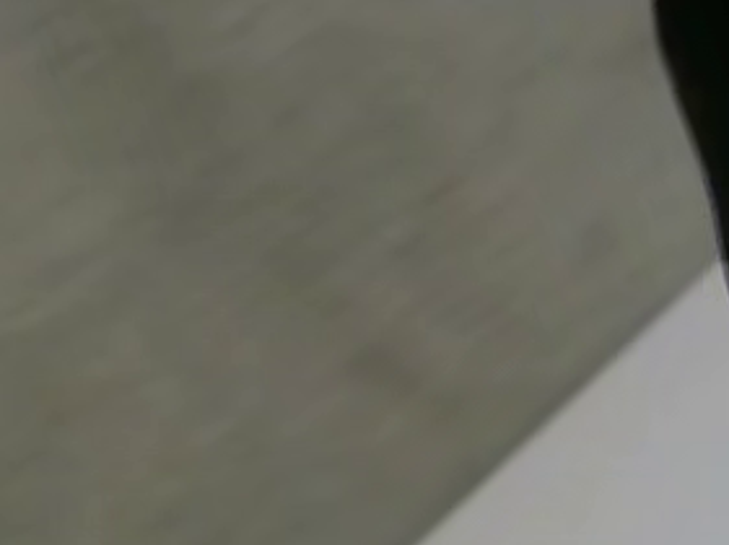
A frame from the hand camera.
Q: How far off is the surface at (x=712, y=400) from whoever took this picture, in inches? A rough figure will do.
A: 24 in
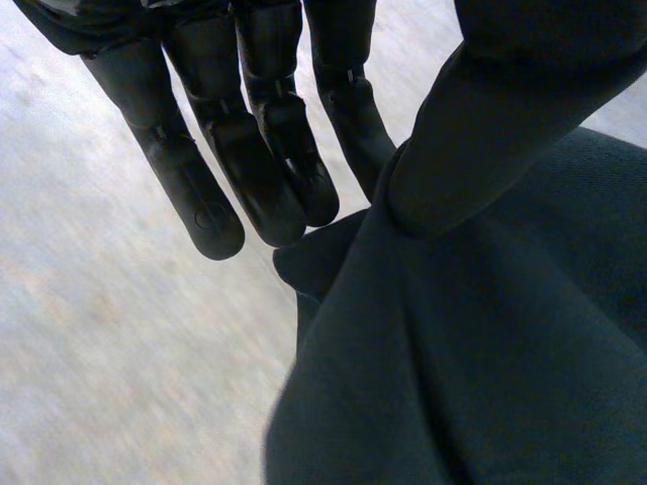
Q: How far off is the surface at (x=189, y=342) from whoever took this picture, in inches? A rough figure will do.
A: 24 in
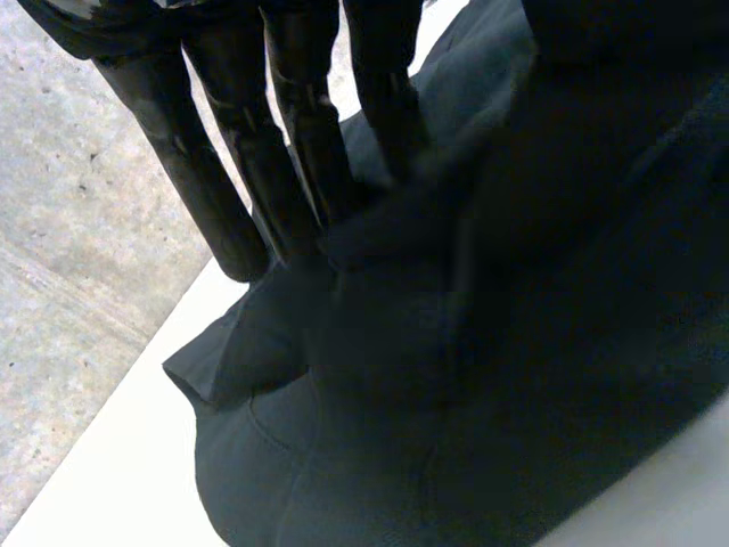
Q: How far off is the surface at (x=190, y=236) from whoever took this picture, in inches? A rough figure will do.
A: 21 in
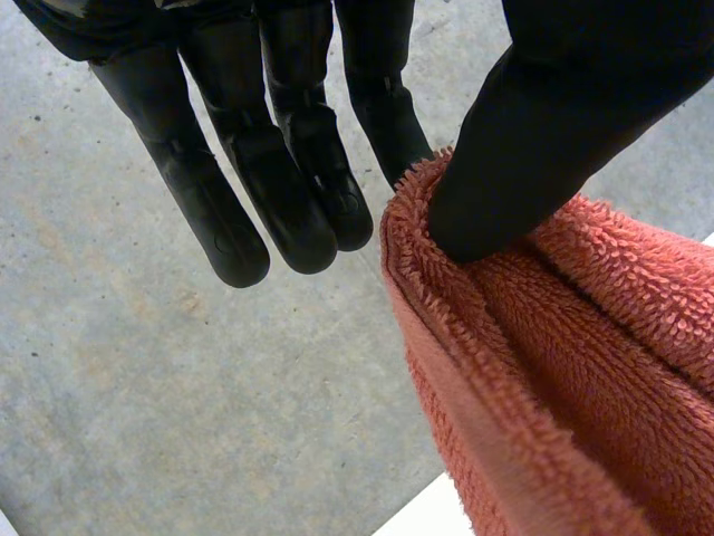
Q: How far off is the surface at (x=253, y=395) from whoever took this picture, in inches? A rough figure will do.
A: 24 in
